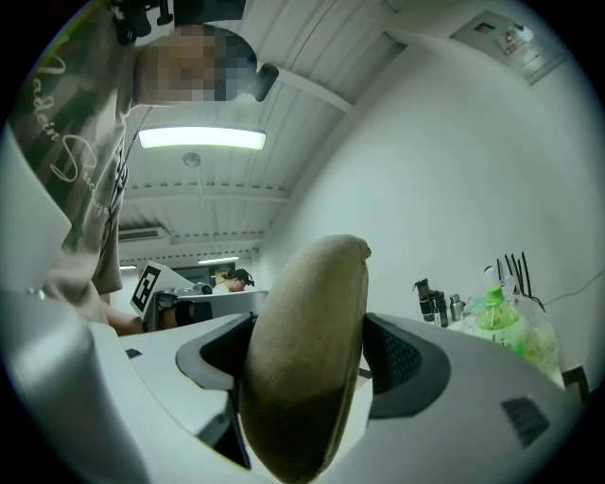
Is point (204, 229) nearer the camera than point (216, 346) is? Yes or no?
no

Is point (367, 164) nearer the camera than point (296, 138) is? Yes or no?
yes

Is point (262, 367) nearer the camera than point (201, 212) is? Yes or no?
yes

